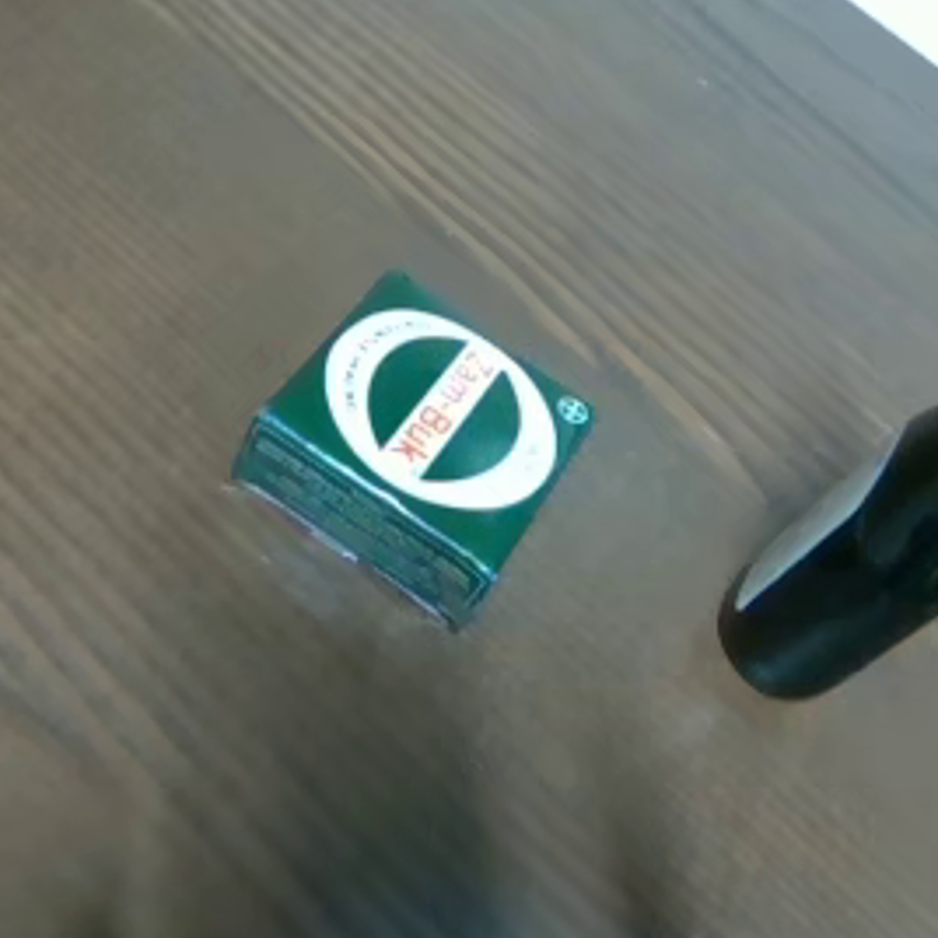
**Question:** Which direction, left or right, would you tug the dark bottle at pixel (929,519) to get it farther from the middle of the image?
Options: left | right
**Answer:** right

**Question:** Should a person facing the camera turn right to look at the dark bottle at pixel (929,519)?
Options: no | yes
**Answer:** no

